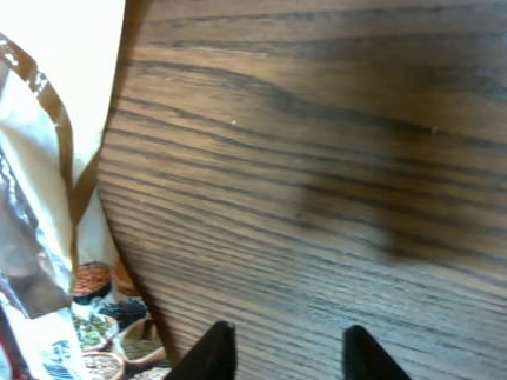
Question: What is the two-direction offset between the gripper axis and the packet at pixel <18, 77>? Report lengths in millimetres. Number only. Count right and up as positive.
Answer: -80, 59

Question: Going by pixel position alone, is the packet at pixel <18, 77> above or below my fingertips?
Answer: above

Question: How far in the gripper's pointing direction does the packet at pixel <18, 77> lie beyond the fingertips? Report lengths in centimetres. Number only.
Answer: 4.3

